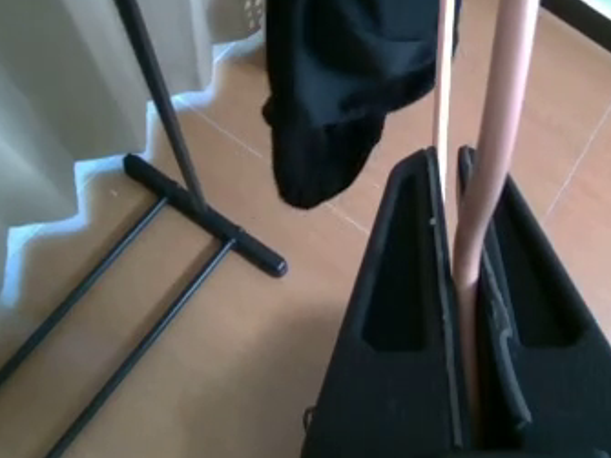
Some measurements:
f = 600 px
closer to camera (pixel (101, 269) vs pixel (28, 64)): Pixel (28, 64)
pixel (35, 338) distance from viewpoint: 117.7 centimeters
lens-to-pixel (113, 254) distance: 123.1 centimeters
